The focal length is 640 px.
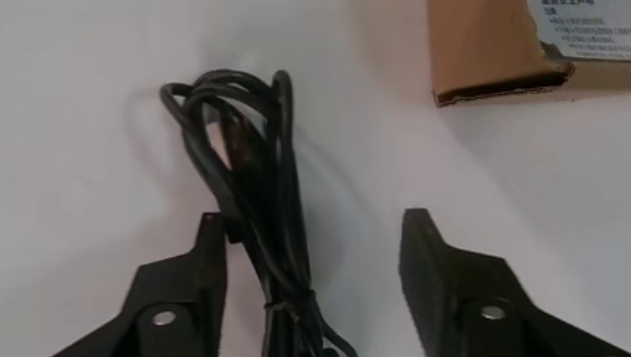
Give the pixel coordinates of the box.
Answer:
(489,12)

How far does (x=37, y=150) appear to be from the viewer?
0.542ft

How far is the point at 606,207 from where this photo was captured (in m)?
0.256

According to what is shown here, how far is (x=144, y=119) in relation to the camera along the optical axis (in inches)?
6.99

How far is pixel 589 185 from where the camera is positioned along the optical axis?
0.252 meters

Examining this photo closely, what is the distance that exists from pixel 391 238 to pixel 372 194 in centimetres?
1.6

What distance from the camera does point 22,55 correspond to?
164mm

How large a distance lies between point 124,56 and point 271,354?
0.094m

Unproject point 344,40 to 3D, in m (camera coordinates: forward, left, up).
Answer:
(0.205, -0.009, 0.043)

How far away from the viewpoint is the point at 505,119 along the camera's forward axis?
234 mm

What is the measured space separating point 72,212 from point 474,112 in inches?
5.39

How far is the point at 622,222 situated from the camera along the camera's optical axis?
26.0 centimetres

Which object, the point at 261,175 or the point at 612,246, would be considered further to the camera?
the point at 612,246

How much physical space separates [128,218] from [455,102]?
10.7cm

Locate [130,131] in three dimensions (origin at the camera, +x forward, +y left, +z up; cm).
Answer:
(17.6, 5.1, 1.3)

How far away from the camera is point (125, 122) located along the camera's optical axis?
0.575ft
